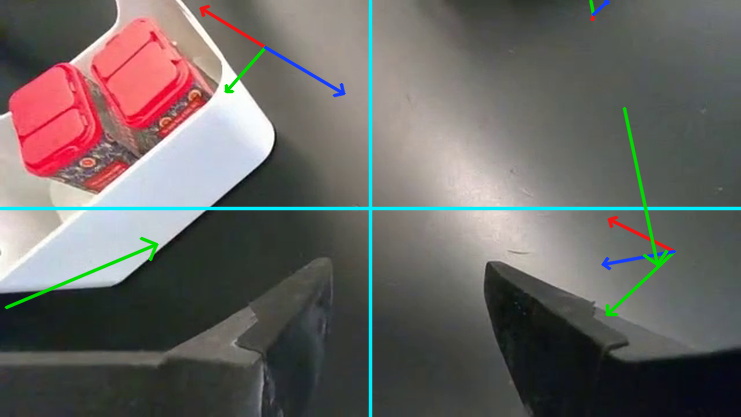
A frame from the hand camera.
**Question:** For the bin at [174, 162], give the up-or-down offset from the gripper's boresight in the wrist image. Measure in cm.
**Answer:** up: 0.7 centimeters

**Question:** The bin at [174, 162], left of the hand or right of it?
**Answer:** left

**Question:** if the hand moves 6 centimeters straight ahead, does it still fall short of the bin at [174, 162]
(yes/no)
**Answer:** yes

